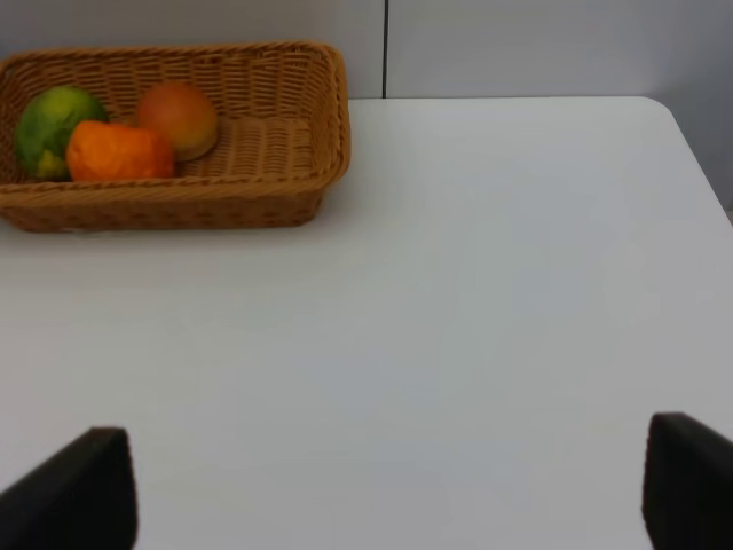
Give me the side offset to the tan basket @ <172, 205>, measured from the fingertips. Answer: left 0.13 meters
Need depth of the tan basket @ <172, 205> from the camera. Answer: around 0.51 meters
